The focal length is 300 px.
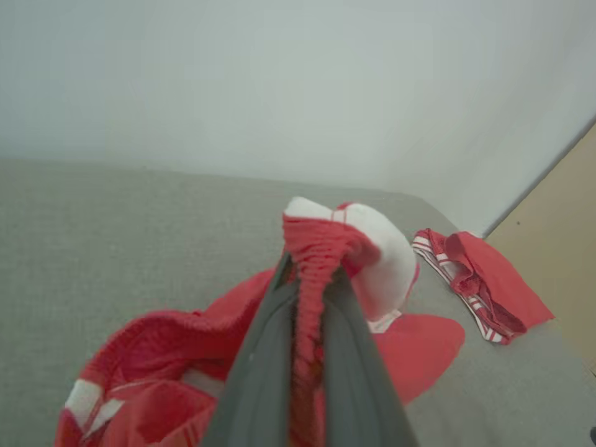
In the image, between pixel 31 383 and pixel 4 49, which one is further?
pixel 4 49

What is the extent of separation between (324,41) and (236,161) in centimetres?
25.6

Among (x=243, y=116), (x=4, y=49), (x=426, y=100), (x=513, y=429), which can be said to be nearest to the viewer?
(x=513, y=429)

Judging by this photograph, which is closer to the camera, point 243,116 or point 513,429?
point 513,429

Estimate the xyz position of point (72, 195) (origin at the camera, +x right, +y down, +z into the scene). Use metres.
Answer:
(-0.209, -0.026, 0.279)

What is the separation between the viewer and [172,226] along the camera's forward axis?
295mm

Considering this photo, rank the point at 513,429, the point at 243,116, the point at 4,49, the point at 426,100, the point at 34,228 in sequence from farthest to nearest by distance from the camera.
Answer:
the point at 426,100 → the point at 243,116 → the point at 4,49 → the point at 513,429 → the point at 34,228

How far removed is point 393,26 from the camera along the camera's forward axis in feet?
1.710

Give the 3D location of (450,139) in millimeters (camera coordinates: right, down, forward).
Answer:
(398, -219, 770)

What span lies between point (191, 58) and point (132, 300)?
0.369m

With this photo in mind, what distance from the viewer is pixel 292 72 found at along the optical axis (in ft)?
1.672

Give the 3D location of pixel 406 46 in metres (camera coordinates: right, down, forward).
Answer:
(0.204, -0.332, 0.558)

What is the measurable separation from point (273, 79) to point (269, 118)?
6.8 cm

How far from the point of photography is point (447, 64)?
0.617m

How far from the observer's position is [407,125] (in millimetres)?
688

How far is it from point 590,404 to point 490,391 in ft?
0.615

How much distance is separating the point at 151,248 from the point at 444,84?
2.222 ft

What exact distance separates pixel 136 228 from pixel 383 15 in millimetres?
512

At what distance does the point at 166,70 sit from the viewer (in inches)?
17.10

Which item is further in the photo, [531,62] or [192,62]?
[531,62]

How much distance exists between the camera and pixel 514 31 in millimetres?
620

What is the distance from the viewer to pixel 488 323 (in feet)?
1.150

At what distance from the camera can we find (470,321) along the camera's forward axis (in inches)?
14.29
